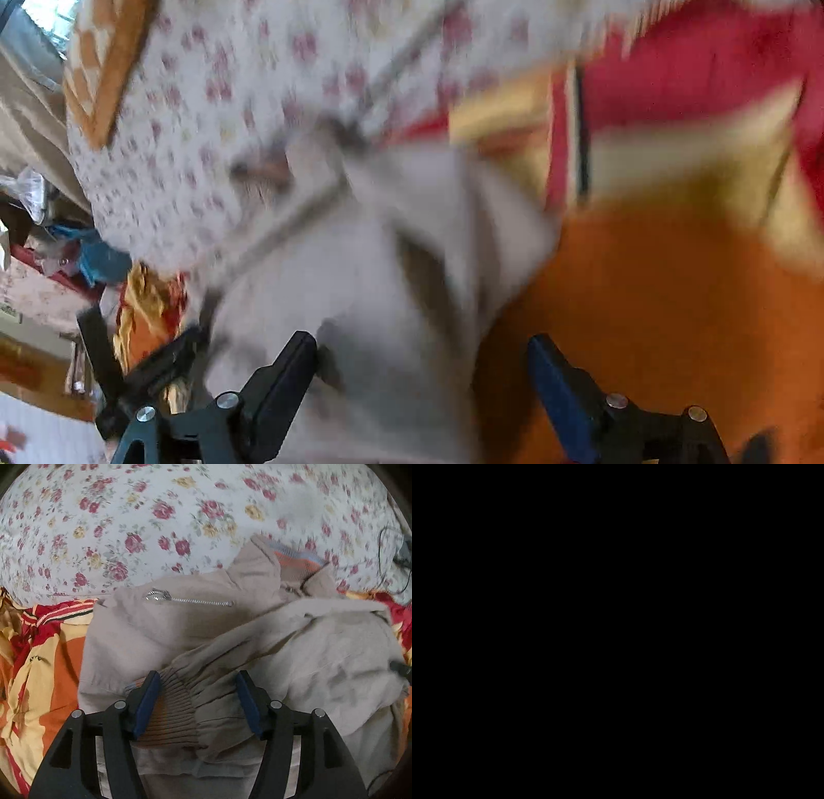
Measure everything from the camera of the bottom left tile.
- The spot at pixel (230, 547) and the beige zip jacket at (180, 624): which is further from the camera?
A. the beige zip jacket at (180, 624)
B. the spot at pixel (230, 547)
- B
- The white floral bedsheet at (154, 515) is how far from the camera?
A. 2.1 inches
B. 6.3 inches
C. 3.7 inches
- B
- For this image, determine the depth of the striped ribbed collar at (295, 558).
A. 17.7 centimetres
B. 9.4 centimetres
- A
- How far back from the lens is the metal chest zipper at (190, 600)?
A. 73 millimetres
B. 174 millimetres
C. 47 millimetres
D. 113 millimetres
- B
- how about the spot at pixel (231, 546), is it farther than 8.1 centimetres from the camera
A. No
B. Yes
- B
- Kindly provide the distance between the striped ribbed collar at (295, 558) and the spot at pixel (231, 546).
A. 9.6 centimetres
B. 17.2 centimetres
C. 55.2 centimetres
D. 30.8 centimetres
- A
